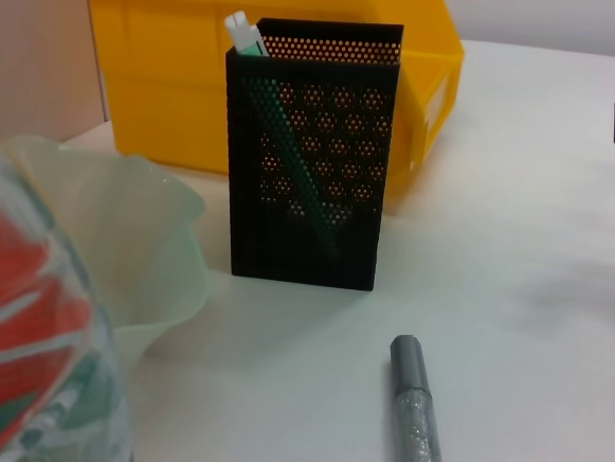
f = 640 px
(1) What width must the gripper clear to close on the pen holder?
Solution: Roughly 70 mm.
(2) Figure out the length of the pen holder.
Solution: It's 129 mm long.
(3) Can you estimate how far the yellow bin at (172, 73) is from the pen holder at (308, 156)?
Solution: About 151 mm.
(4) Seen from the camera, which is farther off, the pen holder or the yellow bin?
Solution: That would be the yellow bin.
